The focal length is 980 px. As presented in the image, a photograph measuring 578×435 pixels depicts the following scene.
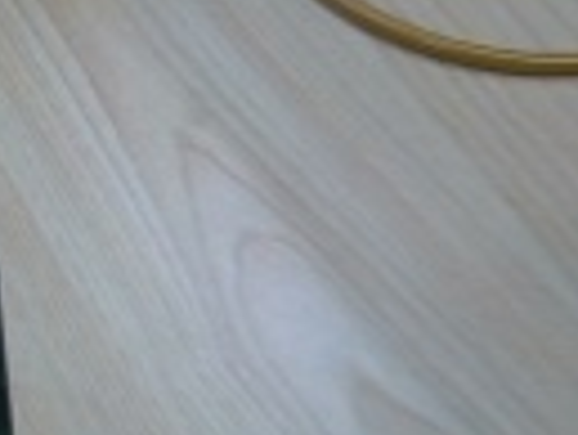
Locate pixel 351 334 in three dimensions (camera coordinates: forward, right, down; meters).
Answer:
(0.216, 0.014, 0.026)

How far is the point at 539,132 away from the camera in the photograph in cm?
24.5

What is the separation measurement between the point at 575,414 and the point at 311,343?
0.194ft

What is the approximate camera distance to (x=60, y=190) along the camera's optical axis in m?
0.23

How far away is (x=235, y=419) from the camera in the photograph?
0.21 metres

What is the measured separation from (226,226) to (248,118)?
0.03m

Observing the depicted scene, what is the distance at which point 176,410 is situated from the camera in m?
0.21

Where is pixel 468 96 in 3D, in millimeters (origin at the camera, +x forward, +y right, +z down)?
(250, 46, -31)

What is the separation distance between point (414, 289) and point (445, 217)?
2.1cm

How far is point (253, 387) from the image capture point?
0.21 meters

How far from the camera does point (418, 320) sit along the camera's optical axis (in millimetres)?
218

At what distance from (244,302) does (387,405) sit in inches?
1.56

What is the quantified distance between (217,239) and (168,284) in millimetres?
16

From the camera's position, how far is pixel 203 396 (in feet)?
0.68

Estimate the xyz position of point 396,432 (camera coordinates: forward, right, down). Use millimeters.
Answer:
(205, 23, 46)

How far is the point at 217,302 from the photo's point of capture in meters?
0.22

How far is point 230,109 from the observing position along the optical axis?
9.70 inches
